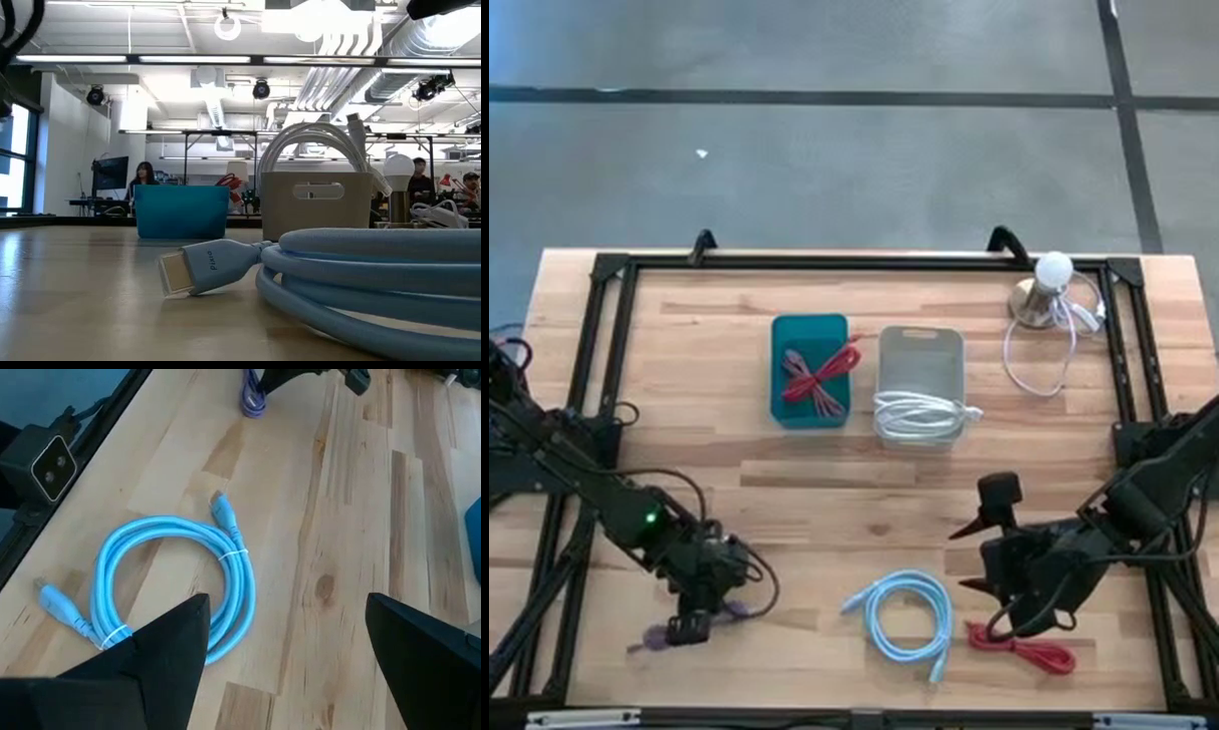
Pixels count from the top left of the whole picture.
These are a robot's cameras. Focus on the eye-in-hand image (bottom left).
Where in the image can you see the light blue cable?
(177,586)

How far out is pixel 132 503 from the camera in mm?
306

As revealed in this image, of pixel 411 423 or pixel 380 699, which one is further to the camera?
pixel 411 423

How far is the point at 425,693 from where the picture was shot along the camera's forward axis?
72 mm

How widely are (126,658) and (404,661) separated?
67mm

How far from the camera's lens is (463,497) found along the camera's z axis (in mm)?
387

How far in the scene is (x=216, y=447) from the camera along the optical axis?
1.166ft

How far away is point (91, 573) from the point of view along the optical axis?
27.0 cm

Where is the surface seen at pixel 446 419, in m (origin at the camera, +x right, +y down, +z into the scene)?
(0.305, -0.192, 0.457)

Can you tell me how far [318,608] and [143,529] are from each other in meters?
0.165

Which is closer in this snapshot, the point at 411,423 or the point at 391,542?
the point at 391,542

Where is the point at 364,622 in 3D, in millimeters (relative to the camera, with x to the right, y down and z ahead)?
(112, 67, 287)

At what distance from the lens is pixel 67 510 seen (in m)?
0.293

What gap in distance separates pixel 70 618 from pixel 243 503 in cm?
17.8

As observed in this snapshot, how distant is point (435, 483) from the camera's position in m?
0.389

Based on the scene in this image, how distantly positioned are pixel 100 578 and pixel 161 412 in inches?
8.40

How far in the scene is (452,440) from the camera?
0.437m

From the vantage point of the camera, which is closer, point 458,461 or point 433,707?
point 433,707
